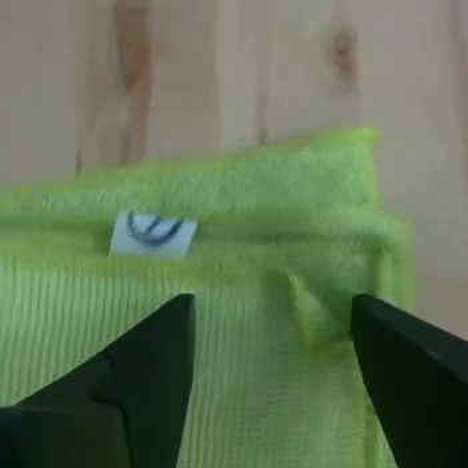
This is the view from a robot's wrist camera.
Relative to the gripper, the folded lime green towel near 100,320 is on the left.
